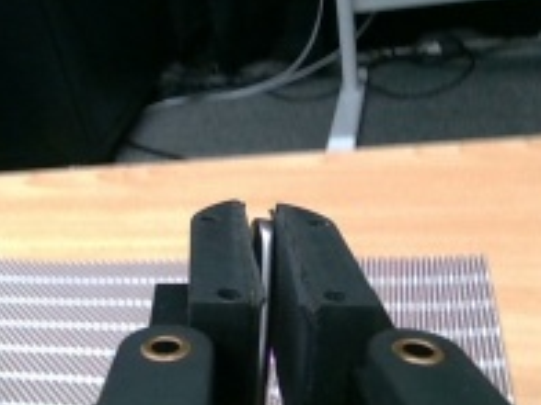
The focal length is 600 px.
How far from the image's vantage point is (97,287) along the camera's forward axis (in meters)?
0.245

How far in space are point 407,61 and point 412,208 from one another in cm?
161.8

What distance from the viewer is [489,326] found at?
20.0 cm

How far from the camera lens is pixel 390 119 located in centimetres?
154.6

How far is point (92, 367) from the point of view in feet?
0.684

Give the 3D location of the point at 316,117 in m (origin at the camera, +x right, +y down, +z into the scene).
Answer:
(0.116, -0.227, 1.626)

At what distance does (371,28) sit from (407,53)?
13.4 centimetres

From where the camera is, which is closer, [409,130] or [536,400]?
[536,400]

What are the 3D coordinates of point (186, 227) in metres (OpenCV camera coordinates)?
(-0.039, 0.011, 0.270)

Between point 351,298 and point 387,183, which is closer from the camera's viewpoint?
point 351,298

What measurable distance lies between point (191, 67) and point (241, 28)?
0.226 m

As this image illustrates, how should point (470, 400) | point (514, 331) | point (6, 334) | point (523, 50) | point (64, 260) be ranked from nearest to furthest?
point (470, 400)
point (514, 331)
point (6, 334)
point (64, 260)
point (523, 50)

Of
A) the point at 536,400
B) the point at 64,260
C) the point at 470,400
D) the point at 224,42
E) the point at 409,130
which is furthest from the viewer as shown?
the point at 224,42

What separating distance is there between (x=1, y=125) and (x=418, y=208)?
1330 millimetres

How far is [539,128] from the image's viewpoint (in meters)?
1.407

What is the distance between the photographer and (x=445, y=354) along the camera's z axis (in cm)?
7.2

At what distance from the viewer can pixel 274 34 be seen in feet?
6.080

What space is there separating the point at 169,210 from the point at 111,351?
86mm

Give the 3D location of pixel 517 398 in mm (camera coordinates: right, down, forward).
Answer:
(70, 56, 178)

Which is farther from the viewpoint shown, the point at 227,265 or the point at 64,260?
the point at 64,260

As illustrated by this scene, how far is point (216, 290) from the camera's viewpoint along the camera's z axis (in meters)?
0.079

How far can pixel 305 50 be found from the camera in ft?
5.991
